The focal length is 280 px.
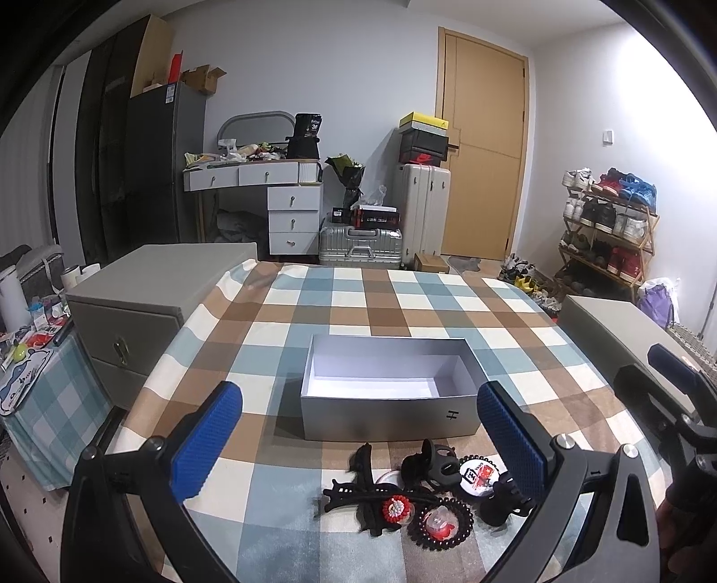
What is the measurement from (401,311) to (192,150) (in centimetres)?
208.7

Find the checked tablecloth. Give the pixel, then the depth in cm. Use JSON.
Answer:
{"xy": [395, 301], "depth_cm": 52.9}

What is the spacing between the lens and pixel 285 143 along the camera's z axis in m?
1.711

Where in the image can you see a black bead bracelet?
[442, 523]

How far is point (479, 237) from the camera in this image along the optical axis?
2.272 m

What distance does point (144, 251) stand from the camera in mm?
609

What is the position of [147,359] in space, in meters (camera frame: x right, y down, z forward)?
(-0.410, 0.102, 0.411)

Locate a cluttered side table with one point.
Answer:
[27,354]

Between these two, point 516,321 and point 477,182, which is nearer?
point 516,321

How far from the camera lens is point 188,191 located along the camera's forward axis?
1506 millimetres

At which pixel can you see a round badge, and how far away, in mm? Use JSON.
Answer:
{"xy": [480, 476], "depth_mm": 200}

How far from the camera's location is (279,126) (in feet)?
5.504

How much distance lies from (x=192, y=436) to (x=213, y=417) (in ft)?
0.047

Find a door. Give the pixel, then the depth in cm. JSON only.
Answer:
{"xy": [484, 135], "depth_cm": 183.5}

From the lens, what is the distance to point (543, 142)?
5.543 feet

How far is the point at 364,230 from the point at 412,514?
146.4 cm

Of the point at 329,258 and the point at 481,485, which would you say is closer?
the point at 481,485

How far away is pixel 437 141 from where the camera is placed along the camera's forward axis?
1.548 meters

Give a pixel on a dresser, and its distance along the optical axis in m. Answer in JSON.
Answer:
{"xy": [269, 180], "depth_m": 1.516}

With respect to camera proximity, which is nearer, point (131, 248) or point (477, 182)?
point (131, 248)

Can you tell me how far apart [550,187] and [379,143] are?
57.59 inches

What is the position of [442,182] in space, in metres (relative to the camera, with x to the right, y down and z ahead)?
(0.525, -0.785, 1.567)

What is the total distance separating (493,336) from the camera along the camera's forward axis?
437mm
